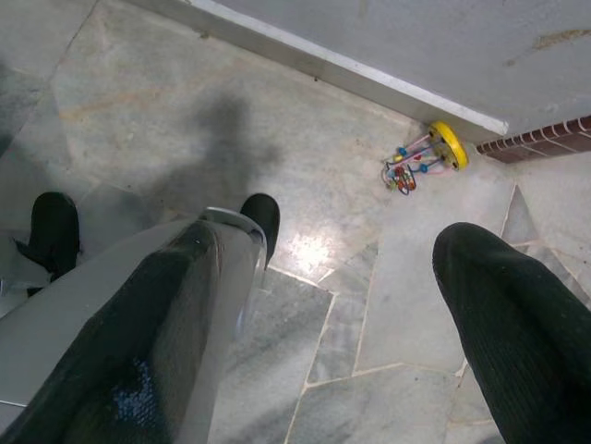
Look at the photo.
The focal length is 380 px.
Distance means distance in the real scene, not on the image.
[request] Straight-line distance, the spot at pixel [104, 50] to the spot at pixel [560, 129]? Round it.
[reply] Close to 68 centimeters.
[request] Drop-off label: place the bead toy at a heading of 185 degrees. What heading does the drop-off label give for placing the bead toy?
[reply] The label gives a heading of 185 degrees.
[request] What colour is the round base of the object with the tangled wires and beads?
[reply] Bright yellow
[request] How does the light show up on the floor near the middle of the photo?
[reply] It makes a bright, glaring reflection on the shiny floor.
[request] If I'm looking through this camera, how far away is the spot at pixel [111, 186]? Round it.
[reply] About 63 centimeters.
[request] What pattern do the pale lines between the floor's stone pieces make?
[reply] The pale lines divide the floor into irregular, angular pieces, like crazy paving.
